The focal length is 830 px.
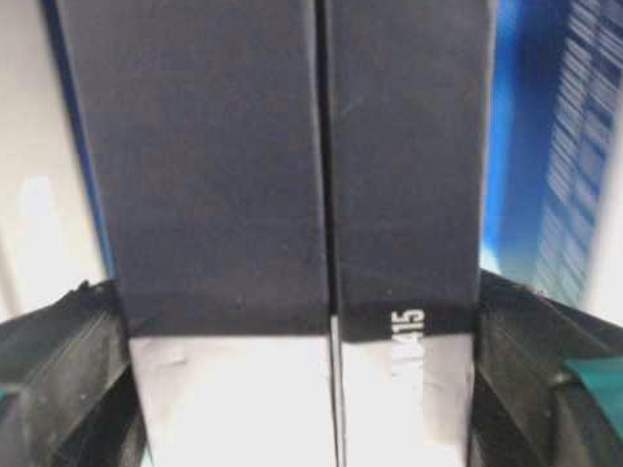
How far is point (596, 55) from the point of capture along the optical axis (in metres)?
0.177

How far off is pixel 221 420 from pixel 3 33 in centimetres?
8.0

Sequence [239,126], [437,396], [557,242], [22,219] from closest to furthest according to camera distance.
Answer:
[239,126] < [437,396] < [22,219] < [557,242]

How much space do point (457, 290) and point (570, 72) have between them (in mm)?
86

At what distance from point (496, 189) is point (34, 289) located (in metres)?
0.147

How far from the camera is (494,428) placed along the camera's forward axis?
13.6 cm

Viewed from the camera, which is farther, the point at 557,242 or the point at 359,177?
the point at 557,242

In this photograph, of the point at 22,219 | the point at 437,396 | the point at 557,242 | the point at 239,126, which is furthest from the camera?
the point at 557,242

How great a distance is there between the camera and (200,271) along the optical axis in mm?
126

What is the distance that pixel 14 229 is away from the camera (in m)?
0.174

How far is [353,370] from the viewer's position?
0.135m

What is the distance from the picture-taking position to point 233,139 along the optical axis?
118 millimetres

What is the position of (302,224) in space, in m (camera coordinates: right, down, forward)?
(-0.001, -0.001, 0.123)

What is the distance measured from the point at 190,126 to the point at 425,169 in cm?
3.4

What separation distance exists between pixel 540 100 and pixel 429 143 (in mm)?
106

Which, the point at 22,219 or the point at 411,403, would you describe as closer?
the point at 411,403

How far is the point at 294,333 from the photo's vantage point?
0.131 meters

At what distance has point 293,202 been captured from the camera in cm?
12.2

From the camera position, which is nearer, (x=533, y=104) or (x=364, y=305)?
(x=364, y=305)

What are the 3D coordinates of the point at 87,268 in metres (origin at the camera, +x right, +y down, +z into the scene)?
(-0.049, 0.008, 0.181)

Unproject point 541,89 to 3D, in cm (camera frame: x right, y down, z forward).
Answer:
(5.9, -3.7, 21.3)

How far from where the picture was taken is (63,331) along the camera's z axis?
12.3 centimetres

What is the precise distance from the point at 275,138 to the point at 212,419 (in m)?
0.050
